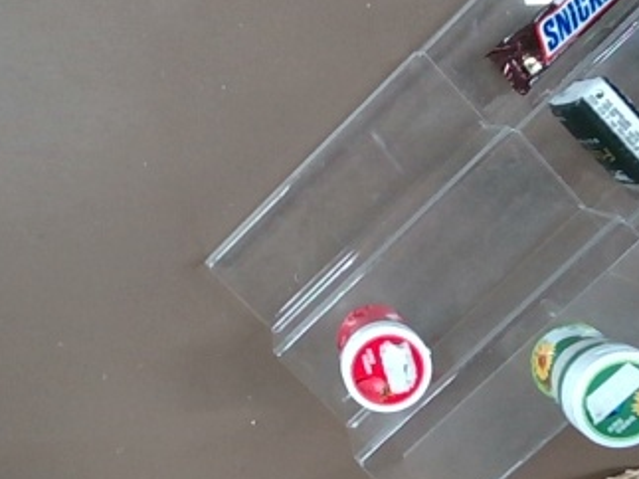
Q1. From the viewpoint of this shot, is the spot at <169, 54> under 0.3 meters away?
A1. No

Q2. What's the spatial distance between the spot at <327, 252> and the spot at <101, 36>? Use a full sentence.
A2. A straight line from the spot at <327, 252> to the spot at <101, 36> would be 0.236 meters long.

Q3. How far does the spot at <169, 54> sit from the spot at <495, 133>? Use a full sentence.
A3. Going straight from the spot at <495, 133> to the spot at <169, 54> covers 0.253 meters.

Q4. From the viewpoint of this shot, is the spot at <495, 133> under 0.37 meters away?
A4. No

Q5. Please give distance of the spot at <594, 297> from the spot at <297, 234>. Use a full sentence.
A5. Going straight from the spot at <594, 297> to the spot at <297, 234> covers 0.224 meters.

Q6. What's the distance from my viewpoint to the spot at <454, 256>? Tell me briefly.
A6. The scene depth at the spot at <454, 256> is 0.619 meters.

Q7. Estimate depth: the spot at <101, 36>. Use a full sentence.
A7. In this image, the depth of the spot at <101, 36> is roughly 0.600 meters.

